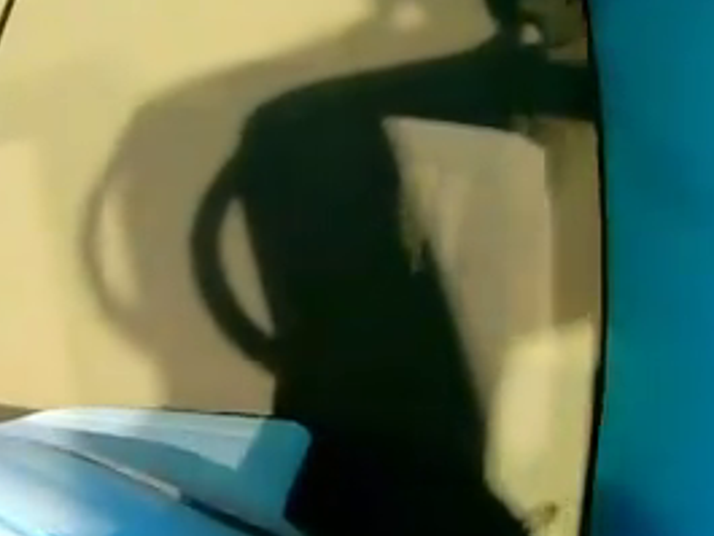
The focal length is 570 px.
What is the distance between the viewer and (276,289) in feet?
0.50

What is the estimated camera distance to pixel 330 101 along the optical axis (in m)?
0.17

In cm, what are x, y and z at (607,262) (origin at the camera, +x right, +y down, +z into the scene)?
(7.1, -0.4, 15.2)

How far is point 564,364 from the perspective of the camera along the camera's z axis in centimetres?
14.7

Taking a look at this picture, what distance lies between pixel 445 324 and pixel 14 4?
0.20m

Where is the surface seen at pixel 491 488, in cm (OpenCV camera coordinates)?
(3.6, 5.8, 14.0)

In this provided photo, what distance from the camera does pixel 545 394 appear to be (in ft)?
0.48

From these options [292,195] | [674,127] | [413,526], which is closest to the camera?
[674,127]

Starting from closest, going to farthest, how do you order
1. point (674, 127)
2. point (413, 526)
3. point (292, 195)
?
1. point (674, 127)
2. point (413, 526)
3. point (292, 195)

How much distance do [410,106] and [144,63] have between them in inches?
3.41

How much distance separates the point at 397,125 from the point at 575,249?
0.06 m

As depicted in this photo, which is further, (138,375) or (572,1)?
(572,1)

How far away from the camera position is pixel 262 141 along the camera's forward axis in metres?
0.16

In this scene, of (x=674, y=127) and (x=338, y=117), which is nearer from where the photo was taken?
(x=674, y=127)

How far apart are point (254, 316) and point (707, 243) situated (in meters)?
0.11

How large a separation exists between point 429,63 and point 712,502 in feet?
0.46

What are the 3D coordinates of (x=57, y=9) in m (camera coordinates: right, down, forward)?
(-0.110, -0.102, 0.177)

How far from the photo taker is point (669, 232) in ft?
0.39

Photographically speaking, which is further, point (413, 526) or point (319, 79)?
point (319, 79)

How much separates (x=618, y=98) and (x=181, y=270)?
134mm

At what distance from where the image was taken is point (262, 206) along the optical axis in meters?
0.16

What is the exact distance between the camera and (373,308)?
15.1 cm

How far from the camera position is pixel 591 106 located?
164 millimetres
